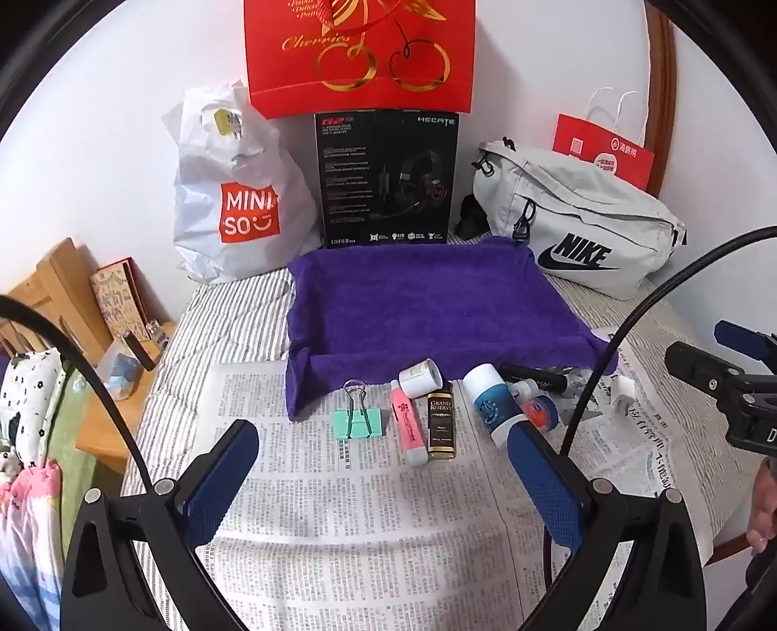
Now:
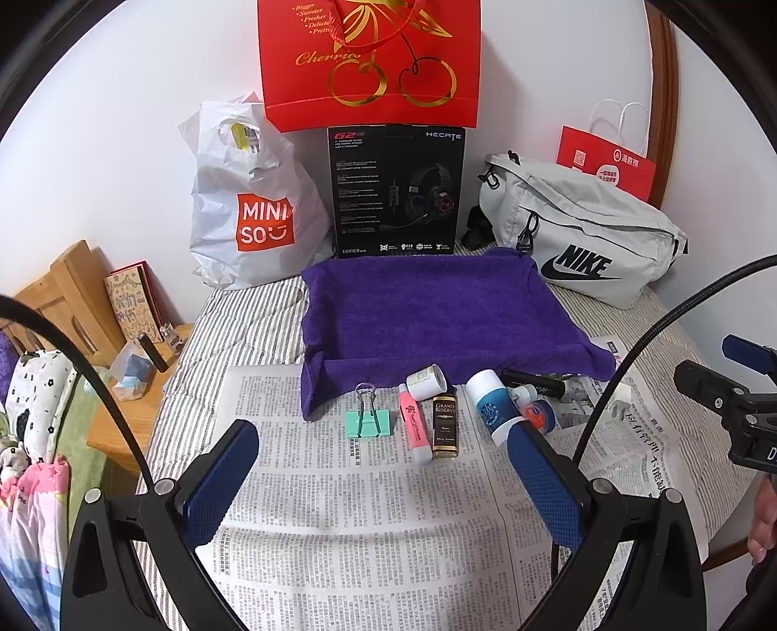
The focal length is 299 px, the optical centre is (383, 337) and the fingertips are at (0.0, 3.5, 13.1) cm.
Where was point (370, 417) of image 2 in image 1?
[360, 417]
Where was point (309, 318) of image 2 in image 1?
[295, 312]
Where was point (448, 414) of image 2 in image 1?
[444, 412]
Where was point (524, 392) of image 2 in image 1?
[525, 388]
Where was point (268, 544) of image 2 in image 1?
[255, 555]
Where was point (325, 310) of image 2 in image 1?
[312, 303]
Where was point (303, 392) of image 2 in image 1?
[288, 391]
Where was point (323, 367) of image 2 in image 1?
[309, 363]
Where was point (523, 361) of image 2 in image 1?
[522, 354]
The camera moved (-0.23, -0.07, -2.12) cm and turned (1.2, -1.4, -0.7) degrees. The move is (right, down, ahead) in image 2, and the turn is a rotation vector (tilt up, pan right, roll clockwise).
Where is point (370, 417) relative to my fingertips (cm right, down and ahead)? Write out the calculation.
In image 1: (360, 417)
Lens distortion: small
With the camera's turn undone = (360, 417) rotated by (-1.2, 1.4, 0.7) degrees = (366, 423)
Shift in y = 423 - 417 = 6 px, too small to triangulate
Estimated depth ≈ 27.3 cm
Right of the camera ≈ -1.2 cm
Down from the camera ≈ 7.5 cm
From the fingertips = (right, down, depth) - fingertips = (-1.2, 7.5, 27.3) - (0.0, 3.5, 13.1) = (-1.2, 4.0, 14.2) cm
Would the fingertips close on that exact spot? no
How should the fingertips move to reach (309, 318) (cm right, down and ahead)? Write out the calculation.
In image 1: (295, 312)
Lens distortion: small
With the camera's turn undone = (295, 312) rotated by (-1.2, 1.4, 0.7) degrees = (303, 317)
Shift in x = 303 - 309 = -6 px, too small to triangulate
Estimated depth ≈ 34.5 cm
Right of the camera ≈ -8.8 cm
Down from the camera ≈ -2.2 cm
From the fingertips = (right, down, depth) - fingertips = (-8.8, -2.2, 34.5) - (0.0, 3.5, 13.1) = (-8.8, -5.7, 21.4) cm
Would the fingertips close on that exact spot? no
